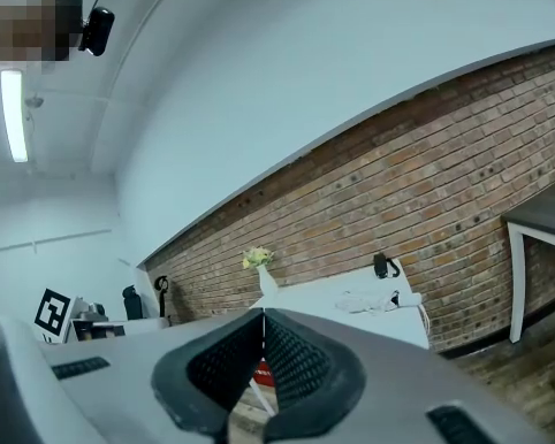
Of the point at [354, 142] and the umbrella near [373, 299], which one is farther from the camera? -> point at [354, 142]
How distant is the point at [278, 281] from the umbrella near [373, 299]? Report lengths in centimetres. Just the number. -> 71.1
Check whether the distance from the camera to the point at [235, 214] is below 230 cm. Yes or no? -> yes
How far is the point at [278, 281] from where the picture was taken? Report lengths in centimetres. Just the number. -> 110.0
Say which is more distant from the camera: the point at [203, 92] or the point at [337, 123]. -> point at [203, 92]
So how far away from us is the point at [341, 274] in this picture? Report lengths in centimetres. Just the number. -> 90.3
